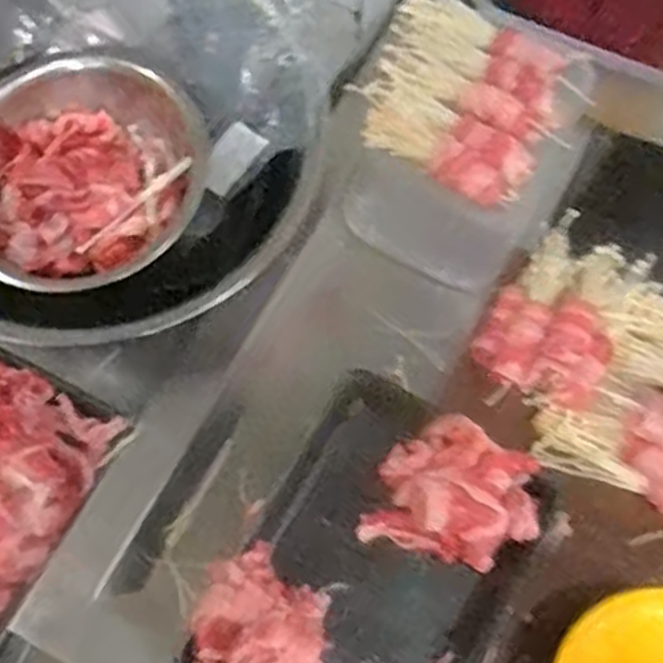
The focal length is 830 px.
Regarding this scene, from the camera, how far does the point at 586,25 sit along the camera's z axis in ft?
2.407

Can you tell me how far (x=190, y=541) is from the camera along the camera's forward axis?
0.582 metres

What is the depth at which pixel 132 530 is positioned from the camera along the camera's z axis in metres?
0.568

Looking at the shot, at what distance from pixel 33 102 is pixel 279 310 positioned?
10.05 inches

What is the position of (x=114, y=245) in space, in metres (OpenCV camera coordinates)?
(-0.164, -0.065, 0.627)

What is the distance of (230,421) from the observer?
0.612 meters

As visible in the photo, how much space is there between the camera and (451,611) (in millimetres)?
512

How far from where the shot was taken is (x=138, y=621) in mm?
554

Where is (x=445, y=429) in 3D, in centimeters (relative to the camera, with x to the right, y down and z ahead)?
(7.3, 6.4, 53.2)

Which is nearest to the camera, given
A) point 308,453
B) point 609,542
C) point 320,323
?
point 308,453

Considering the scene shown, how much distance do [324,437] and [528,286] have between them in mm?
202

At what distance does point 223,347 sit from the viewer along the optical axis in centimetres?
63.5

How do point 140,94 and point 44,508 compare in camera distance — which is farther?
point 140,94

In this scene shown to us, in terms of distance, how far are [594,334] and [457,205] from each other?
0.154m

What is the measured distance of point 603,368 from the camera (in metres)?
0.597

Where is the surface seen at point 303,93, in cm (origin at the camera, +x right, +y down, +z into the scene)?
(-2.2, -18.2, 65.4)

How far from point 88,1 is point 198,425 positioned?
34.5cm

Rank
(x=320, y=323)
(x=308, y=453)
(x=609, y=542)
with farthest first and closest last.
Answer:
(x=320, y=323) → (x=609, y=542) → (x=308, y=453)

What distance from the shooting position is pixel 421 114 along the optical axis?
61.8 cm

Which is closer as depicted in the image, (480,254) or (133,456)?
(133,456)

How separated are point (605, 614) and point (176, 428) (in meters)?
0.317

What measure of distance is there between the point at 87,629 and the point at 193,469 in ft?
0.429

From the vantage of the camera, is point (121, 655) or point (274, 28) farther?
point (274, 28)
